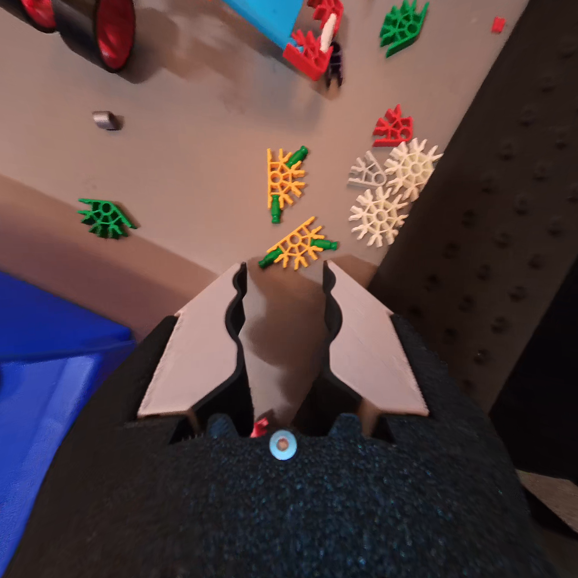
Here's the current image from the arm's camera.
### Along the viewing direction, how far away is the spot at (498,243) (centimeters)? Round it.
14 cm

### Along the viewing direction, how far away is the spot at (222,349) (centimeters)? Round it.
8 cm

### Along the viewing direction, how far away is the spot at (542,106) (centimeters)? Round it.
14 cm

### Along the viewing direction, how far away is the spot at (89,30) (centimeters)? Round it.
12 cm

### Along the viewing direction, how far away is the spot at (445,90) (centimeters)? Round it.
16 cm

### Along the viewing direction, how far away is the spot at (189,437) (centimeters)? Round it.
6 cm

